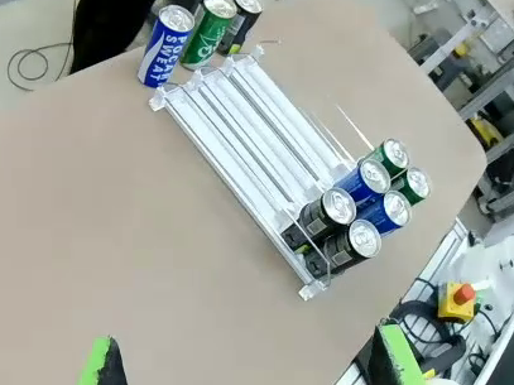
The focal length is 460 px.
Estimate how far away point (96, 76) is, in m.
0.664
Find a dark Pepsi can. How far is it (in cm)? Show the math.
Pixel: (366, 182)
Edges: (353, 170), (380, 198)
Size in the image = √((380 − 353)² + (198 − 170)²) = 39 px
Actual size ≈ 5.1 cm
Depth = focal length × actual size / size in the image = 460 × 5.1 / 39 = 60.2 cm
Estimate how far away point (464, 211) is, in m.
2.307
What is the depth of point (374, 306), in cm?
68.9
